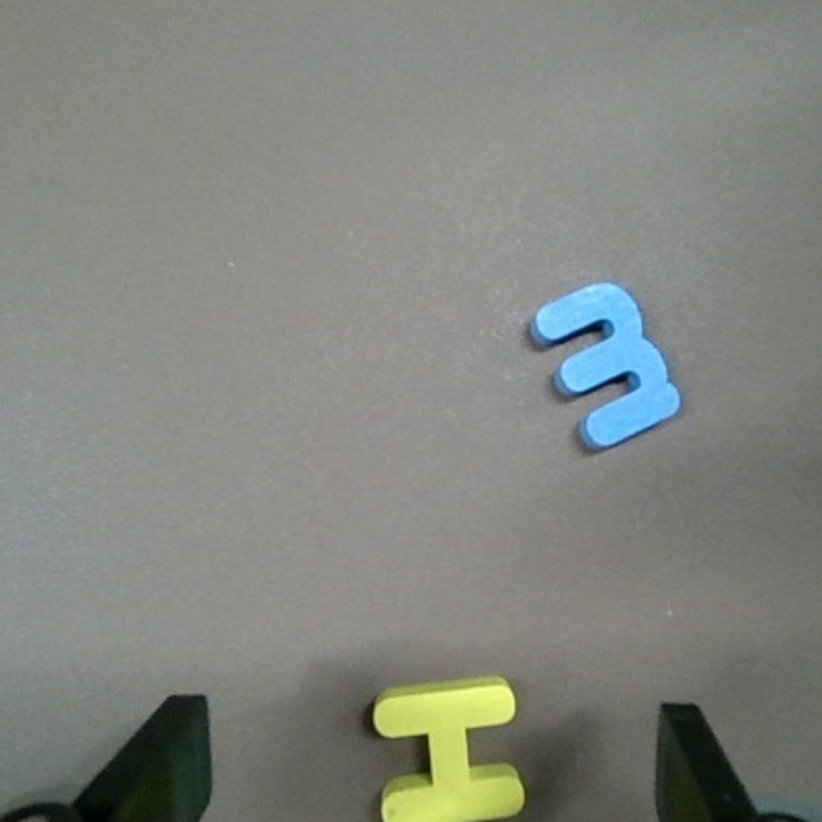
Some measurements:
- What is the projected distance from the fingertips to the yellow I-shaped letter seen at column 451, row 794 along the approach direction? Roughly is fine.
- Roughly 1 cm.
